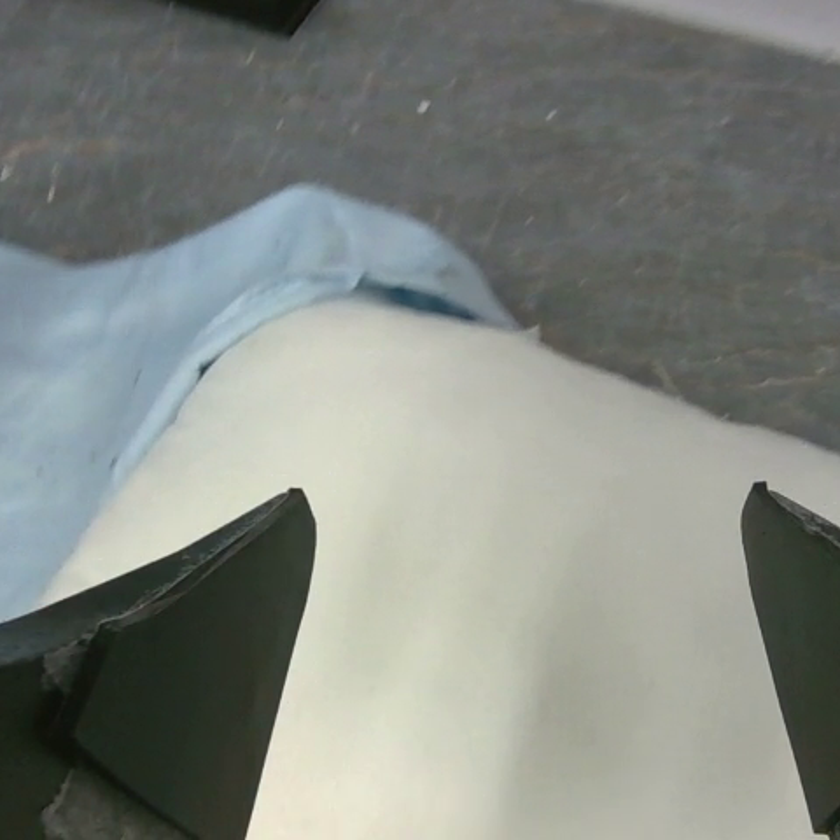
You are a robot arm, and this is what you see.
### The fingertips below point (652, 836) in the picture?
no

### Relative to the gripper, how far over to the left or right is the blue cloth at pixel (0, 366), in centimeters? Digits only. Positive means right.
-32.3

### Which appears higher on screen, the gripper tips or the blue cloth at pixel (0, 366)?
the blue cloth at pixel (0, 366)

